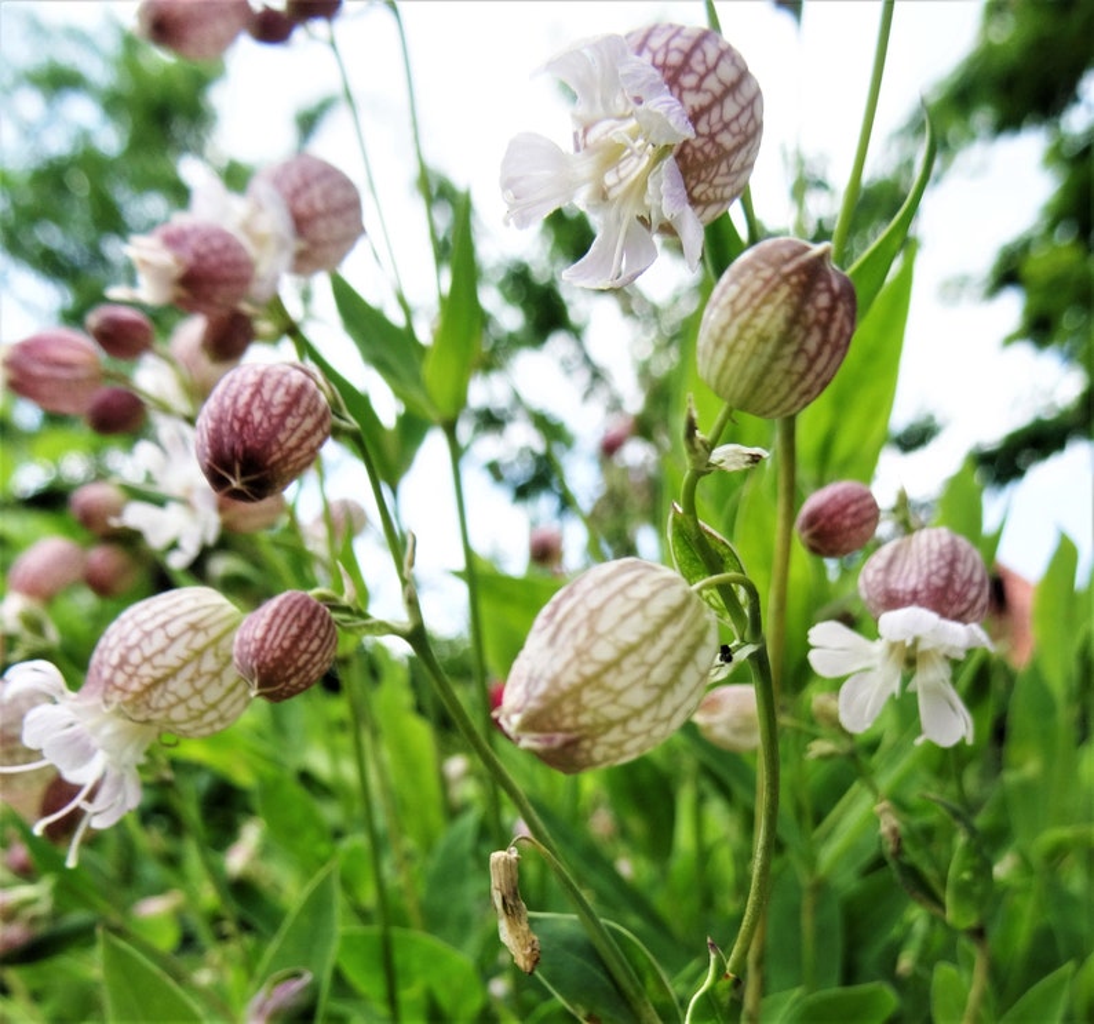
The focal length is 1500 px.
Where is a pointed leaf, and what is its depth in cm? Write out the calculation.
Pixel: (456, 325)
Edge pixels: (445, 419), (470, 199)
Span in pixels = √((470 - 445)² + (419 - 199)²) = 221 px
Actual span ≈ 2.4 cm
Depth = focal length · actual span / span in pixels = 1500 · 2.4 / 221 = 16.3 cm
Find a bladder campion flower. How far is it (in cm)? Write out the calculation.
Pixel: (642, 146)
Edge pixels: (565, 276), (730, 47)
Span in pixels = √((730 - 565)² + (276 - 47)²) = 282 px
Actual span ≈ 2.1 cm
Depth = focal length · actual span / span in pixels = 1500 · 2.1 / 282 = 11.2 cm
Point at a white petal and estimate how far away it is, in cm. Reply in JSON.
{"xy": [536, 178], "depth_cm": 11.6}
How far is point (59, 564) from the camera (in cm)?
20.3
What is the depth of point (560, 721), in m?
0.103
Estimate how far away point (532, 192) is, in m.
0.116
